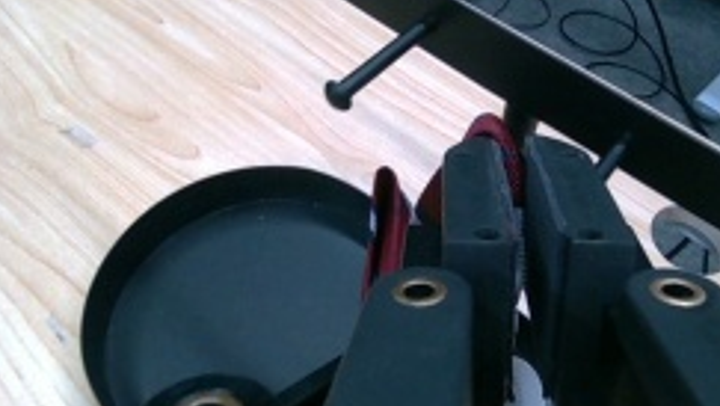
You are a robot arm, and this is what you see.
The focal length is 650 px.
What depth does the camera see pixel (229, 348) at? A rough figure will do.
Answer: 32 cm
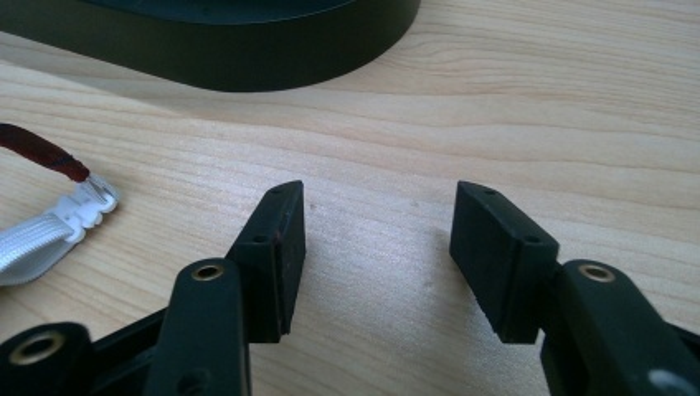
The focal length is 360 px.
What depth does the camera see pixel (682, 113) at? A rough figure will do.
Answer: 14 cm
